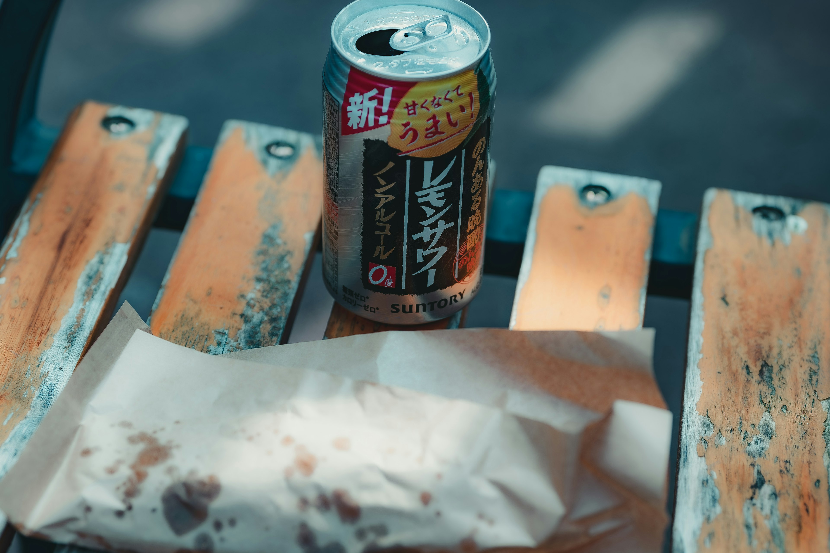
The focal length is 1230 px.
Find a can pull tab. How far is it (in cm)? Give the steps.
Location: (422, 33)
Endpoints: (389, 45), (451, 23)
Apparent span = sqrt((451 - 389)^2 + (45 - 23)^2) = 66 px
True span: about 2.4 cm
Distance from the camera = focal length * true span / apparent span = 1230 * 2.4 / 66 = 44.7 cm
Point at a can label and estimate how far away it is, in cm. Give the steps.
Location: (406, 194)
Endpoints: (396, 321), (416, 82)
Apparent span = sqrt((416 - 396)^2 + (321 - 82)^2) = 240 px
True span: about 9.0 cm
Distance from the camera = focal length * true span / apparent span = 1230 * 9.0 / 240 = 46.1 cm
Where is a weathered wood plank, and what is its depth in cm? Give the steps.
Location: (244, 243)
Endpoints: (204, 351), (287, 130)
Apparent span = sqrt((287 - 204)^2 + (351 - 130)^2) = 236 px
True span: about 10.4 cm
Distance from the camera = focal length * true span / apparent span = 1230 * 10.4 / 236 = 54.2 cm
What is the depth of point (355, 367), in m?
0.45
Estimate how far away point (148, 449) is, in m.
0.42
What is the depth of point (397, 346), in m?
0.45
